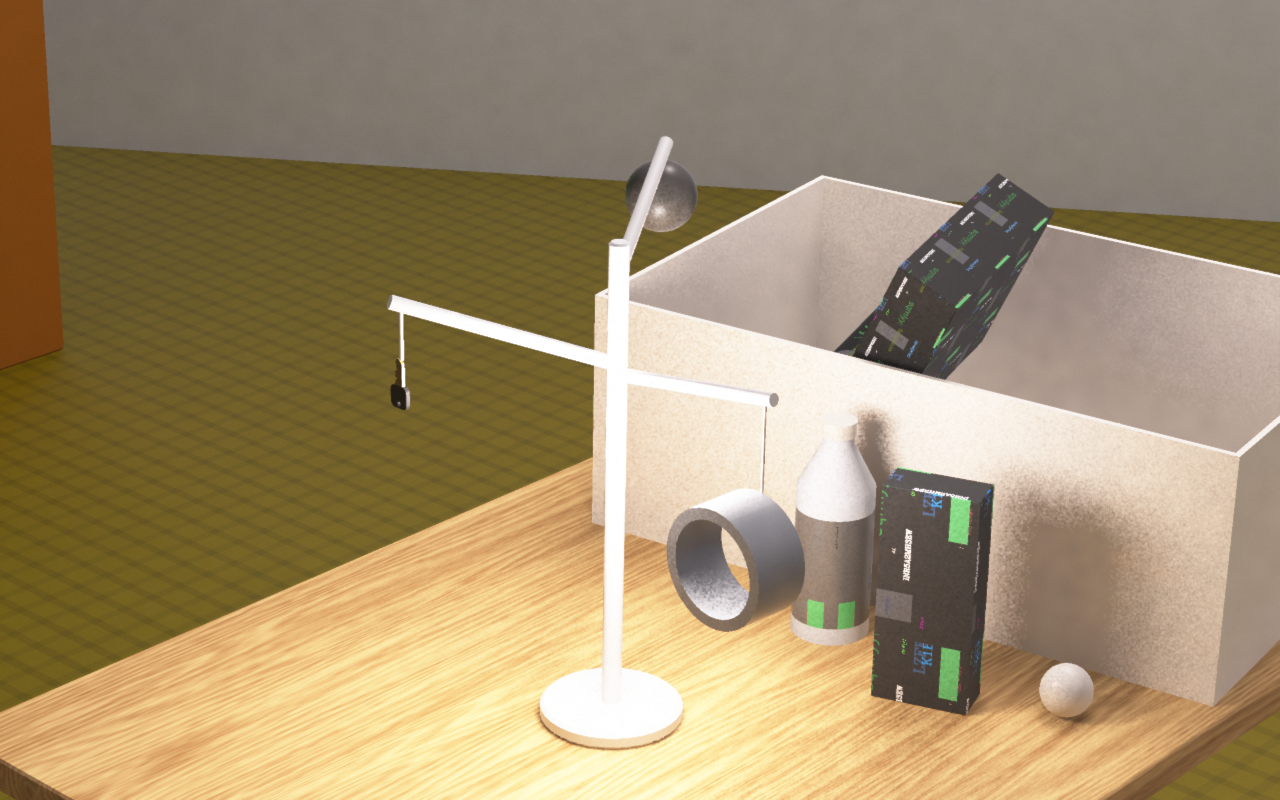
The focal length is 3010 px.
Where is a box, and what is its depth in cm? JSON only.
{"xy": [931, 590], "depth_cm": 236.8}
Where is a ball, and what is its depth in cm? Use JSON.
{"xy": [1066, 690], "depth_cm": 237.4}
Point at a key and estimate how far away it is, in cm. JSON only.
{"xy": [399, 388], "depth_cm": 223.1}
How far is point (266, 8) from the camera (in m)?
5.469
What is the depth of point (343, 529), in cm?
412.2
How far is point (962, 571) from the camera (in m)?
2.351
